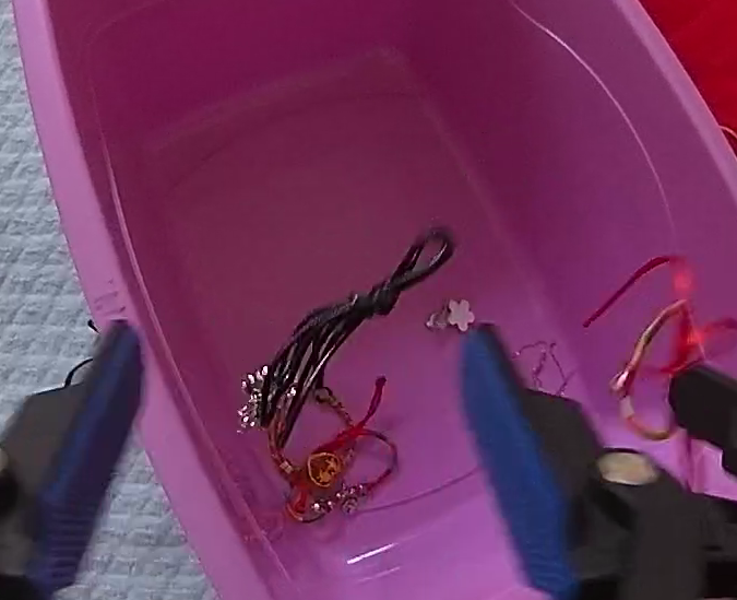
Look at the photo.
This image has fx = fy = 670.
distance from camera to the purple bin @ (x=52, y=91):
21 cm.
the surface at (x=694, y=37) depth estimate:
29 cm.
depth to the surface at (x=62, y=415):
9 cm.
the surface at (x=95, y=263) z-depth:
21 cm.
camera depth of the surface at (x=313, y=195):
41 cm.
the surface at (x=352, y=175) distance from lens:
42 cm.
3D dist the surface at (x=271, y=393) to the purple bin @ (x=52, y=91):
22 cm.
